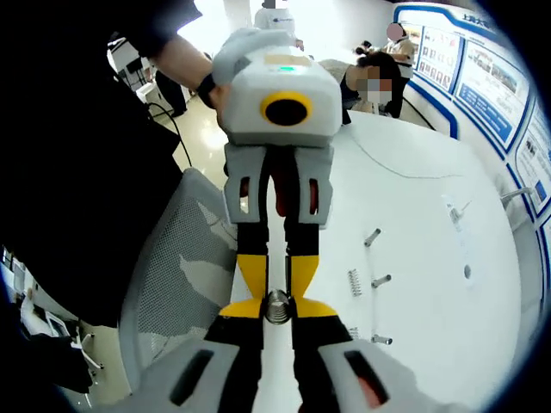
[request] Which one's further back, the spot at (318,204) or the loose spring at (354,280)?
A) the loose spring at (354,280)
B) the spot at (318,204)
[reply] A
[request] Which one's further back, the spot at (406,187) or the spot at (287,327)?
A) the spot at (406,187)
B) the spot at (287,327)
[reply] A
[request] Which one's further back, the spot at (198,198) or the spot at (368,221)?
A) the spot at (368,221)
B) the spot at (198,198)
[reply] A
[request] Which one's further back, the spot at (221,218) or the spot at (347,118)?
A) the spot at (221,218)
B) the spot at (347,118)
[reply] B
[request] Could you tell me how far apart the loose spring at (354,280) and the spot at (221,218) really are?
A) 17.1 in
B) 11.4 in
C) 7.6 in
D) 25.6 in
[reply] B
